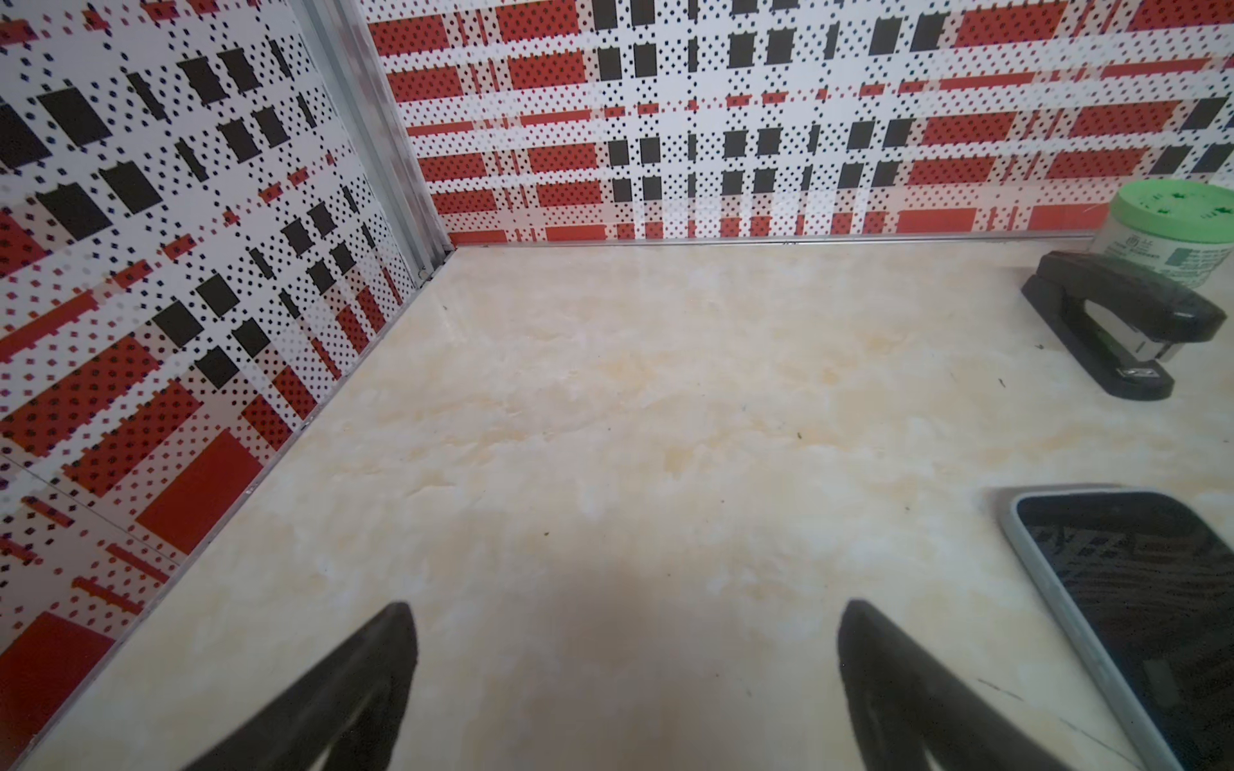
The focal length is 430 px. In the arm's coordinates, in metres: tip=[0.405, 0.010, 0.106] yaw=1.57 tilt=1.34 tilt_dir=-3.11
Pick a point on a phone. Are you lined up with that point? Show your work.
Phone: at (1128, 566)
Spot straight below the gripper: (651, 749)
Offset right in the picture ≈ 0.197 m
Offset up in the picture ≈ 0.047 m
Picture right, in the arm's axes = (cos(yaw), sin(yaw)) = (cos(1.57), sin(1.57)) = (0.001, 1.000)
Picture up, in the arm's axes = (-sin(yaw), cos(yaw)) = (-1.000, 0.001)
Move = offset right × picture right + offset up × picture up = 0.197 × (0.001, 1.000) + 0.047 × (-1.000, 0.001) = (-0.047, 0.197) m
New position = tip + move = (0.405, 0.010) + (-0.047, 0.197) = (0.358, 0.207) m
Length of the move = √((-0.047)² + 0.197²) = 0.203 m
Lined up (within 0.02 m)? 0.203 ≥ 0.02, so no
